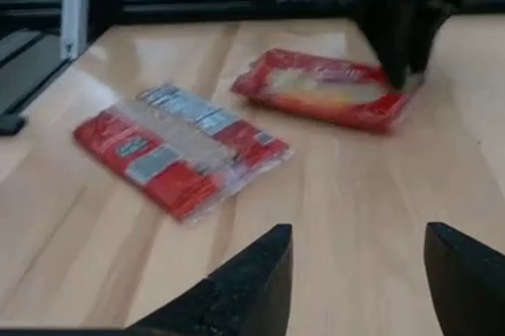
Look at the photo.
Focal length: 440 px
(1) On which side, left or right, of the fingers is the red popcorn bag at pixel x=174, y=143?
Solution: left
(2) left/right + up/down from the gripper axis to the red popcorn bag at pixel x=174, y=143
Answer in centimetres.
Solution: 11.9 to the left; 4.6 down
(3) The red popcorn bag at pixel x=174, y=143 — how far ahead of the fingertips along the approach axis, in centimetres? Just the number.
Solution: 22.2
